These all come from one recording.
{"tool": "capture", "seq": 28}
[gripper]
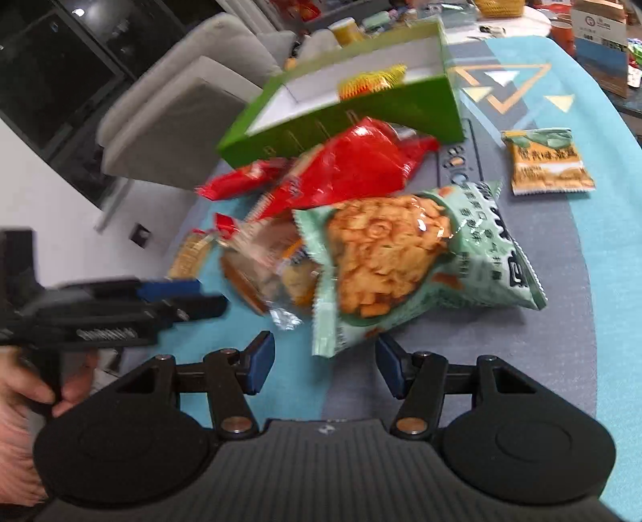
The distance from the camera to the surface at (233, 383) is 2.9 inches.
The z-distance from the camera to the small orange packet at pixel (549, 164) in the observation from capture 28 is 6.2 inches.
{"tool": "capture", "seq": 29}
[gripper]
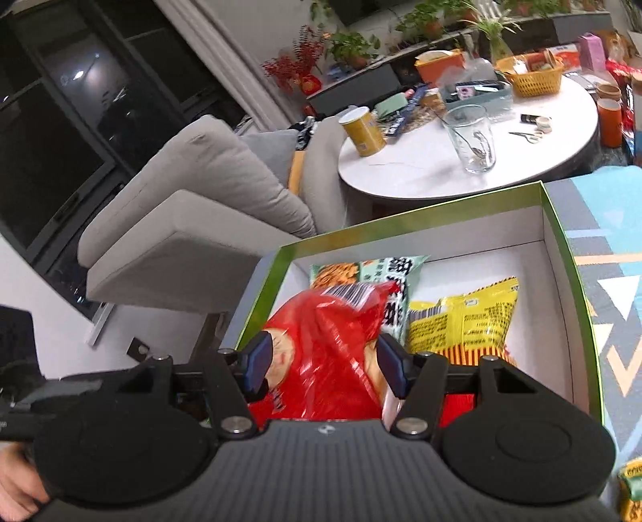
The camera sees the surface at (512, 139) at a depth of 18.9 inches.
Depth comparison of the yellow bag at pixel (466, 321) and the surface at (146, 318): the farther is the surface at (146, 318).
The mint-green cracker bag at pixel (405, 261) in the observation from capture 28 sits 5.3 inches from the camera.
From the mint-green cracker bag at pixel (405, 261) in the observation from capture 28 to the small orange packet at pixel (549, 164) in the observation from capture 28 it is 5.6 inches.
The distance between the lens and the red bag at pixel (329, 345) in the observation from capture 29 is 7.4 inches.
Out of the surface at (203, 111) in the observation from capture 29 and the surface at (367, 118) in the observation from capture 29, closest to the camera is the surface at (367, 118) in the observation from capture 29.
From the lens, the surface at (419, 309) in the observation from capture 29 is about 8.9 inches away.
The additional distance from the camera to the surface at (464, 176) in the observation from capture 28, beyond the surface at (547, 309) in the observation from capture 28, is 2.9 inches.
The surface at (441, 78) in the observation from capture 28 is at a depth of 6.7 inches.
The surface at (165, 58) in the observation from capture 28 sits 19.3 inches from the camera.
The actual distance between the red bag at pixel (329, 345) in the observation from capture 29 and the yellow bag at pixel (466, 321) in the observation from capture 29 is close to 3.7 inches.
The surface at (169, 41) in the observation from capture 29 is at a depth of 56.6 inches.
